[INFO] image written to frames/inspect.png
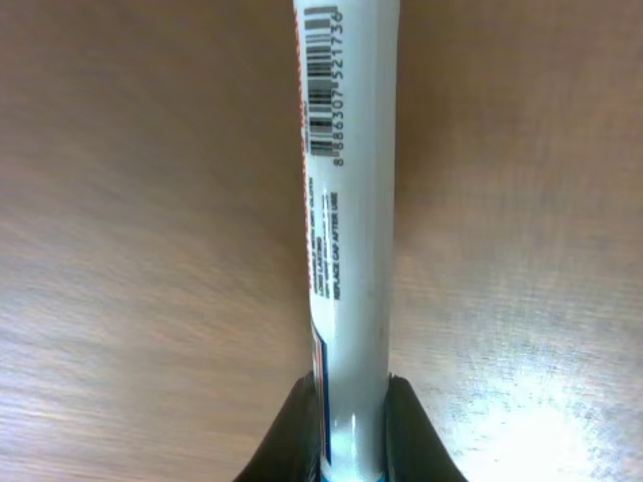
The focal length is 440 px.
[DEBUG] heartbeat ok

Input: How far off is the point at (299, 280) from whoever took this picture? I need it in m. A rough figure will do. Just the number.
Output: 0.12
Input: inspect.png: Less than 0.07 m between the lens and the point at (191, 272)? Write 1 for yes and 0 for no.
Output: 0
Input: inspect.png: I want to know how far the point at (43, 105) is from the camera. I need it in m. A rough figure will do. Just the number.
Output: 0.12
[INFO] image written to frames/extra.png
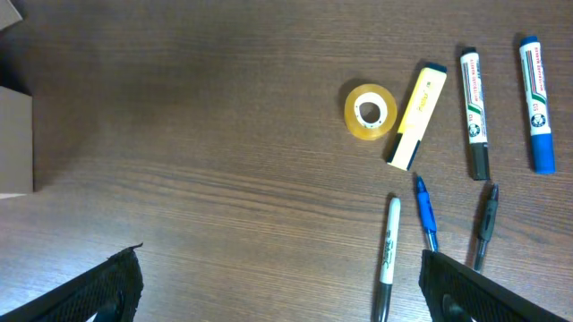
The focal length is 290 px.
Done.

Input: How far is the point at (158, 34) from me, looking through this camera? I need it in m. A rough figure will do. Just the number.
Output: 0.37
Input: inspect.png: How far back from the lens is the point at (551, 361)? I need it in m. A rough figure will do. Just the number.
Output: 0.11
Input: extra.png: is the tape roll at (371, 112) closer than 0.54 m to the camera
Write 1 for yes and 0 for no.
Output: 1
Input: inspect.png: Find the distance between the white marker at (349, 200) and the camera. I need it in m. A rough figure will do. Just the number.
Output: 0.07
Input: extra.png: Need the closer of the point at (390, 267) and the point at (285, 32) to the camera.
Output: point at (390, 267)
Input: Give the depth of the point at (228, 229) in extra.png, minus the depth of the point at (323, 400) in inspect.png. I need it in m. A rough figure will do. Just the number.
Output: 0.25
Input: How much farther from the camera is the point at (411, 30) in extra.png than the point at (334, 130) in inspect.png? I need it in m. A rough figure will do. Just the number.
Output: 0.26
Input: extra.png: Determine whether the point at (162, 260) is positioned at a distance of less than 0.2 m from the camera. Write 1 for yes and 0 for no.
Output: 0
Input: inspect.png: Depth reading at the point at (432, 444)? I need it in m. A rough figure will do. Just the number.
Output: 0.06
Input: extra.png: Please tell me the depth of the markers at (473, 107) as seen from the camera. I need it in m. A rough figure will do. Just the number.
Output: 0.29
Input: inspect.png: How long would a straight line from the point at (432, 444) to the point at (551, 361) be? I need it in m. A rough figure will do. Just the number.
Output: 0.06
